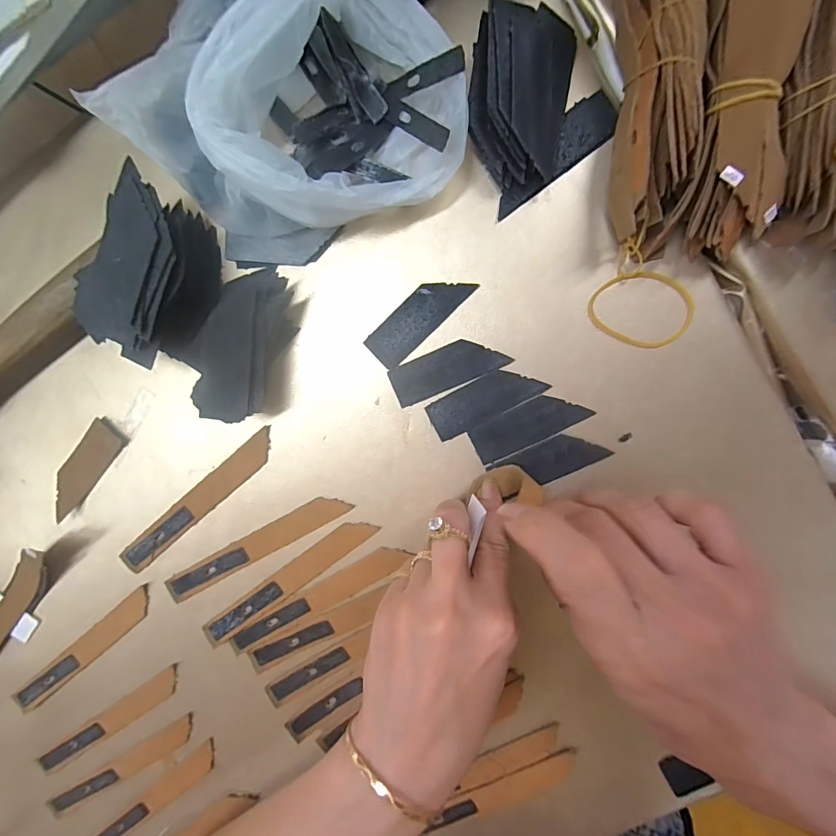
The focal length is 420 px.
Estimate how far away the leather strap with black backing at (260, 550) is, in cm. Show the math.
Opposite edges: (169, 593), (341, 501)
Real size ≈ 11.9 cm
Apparent size = sqrt((341 - 169)^2 + (593 - 501)^2) = 195 px
Depth = focal length * real size / apparent size = 420 * 11.9 / 195 = 25.6 cm
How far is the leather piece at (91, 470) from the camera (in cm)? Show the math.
Opposite edges: (123, 432), (56, 521)
Real size ≈ 6.9 cm
Apparent size = sqrt((123 - 56)^2 + (521 - 432)^2) = 111 px
Depth = focal length * real size / apparent size = 420 * 6.9 / 111 = 26.1 cm
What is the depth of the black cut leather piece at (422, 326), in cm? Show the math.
Opposite edges: (387, 369), (475, 284)
Real size ≈ 6.8 cm
Apparent size = sqrt((475 - 387)^2 + (369 - 284)^2) = 122 px
Depth = focal length * real size / apparent size = 420 * 6.8 / 122 = 23.4 cm
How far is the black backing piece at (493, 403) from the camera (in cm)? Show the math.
Opposite edges: (439, 438), (545, 383)
Real size ≈ 6.7 cm
Apparent size = sqrt((545 - 439)^2 + (438 - 383)^2) = 119 px
Depth = focal length * real size / apparent size = 420 * 6.7 / 119 = 23.6 cm
